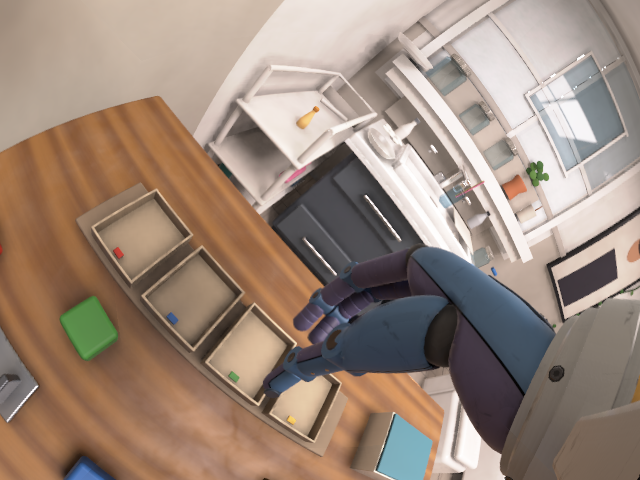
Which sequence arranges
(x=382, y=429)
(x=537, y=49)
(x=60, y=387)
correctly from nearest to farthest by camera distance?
(x=60, y=387)
(x=382, y=429)
(x=537, y=49)

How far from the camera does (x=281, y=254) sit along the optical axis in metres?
0.390

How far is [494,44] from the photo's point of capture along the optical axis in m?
1.015

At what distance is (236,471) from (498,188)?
1.672 meters

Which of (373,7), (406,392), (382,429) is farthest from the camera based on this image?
(373,7)

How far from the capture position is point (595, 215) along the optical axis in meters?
1.173

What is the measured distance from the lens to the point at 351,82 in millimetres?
1517

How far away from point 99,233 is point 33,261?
85mm

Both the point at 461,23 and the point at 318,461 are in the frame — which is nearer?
the point at 318,461

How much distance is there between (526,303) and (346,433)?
35.4 centimetres

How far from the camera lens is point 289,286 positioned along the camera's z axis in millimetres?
372

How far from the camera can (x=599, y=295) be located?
135.3 cm

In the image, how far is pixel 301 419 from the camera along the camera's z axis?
0.274 meters

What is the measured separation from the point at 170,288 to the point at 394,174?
951mm

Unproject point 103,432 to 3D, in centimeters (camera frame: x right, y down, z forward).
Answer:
(-19.6, 17.4, 13.5)

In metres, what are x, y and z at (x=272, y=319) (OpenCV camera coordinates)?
(-0.061, 0.103, 0.328)

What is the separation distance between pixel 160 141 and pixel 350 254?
1102 mm

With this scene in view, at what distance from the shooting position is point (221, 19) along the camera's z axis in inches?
15.10

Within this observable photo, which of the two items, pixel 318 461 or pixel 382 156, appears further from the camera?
pixel 382 156

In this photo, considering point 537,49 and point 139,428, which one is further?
point 537,49

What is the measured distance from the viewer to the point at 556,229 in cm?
137.0

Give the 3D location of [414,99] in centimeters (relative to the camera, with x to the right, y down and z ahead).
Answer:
(53.2, -79.2, 128.3)

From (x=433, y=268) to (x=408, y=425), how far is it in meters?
0.370
